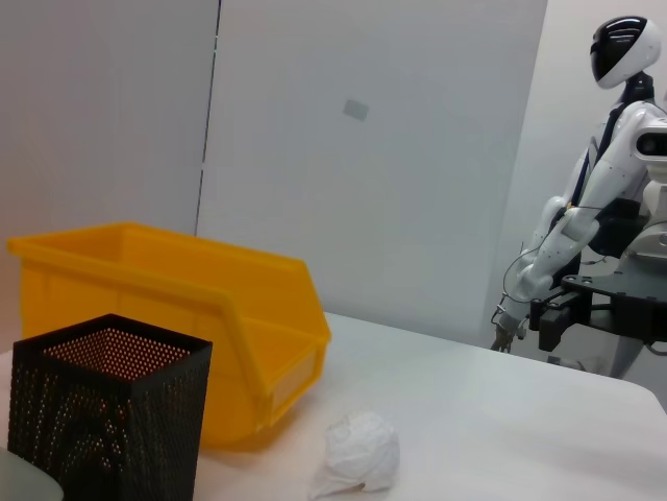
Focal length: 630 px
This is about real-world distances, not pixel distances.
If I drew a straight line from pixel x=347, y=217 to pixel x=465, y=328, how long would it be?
212 millimeters
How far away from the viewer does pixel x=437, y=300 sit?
836 millimeters
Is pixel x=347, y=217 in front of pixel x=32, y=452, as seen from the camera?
no
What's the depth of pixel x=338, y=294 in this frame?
864 millimeters
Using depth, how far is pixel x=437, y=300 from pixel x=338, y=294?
133 millimeters
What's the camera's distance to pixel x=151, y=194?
758 millimeters
